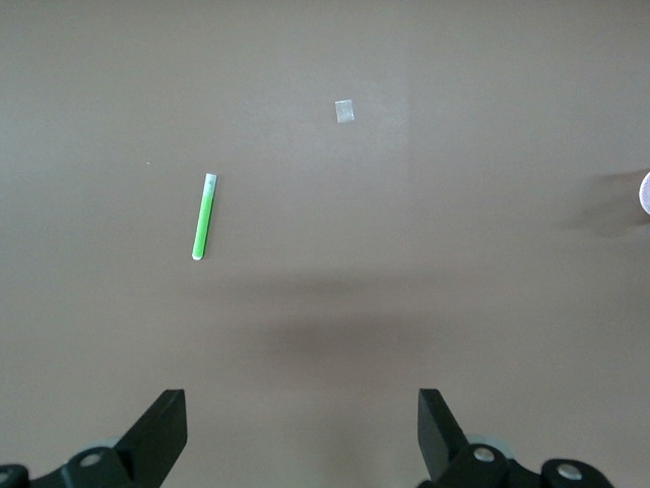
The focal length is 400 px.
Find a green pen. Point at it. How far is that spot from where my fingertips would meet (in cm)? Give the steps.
Where the fingertips would meet: at (303, 397), depth: about 16.4 cm
Green pen: at (210, 178), depth: about 58.2 cm
Forward = object depth - fingertip depth = 58.2 - 16.4 = 41.8 cm
Right of the fingertips: about -16.4 cm
Down from the fingertips: about -16.6 cm
Total distance = sqrt(forward^2 + right^2 + down^2) = sqrt(41.8^2 + (-16.4)^2 + (-16.6)^2) = 47.9 cm
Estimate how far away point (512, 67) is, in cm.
54.6
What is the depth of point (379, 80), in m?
0.556
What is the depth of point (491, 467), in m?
0.098
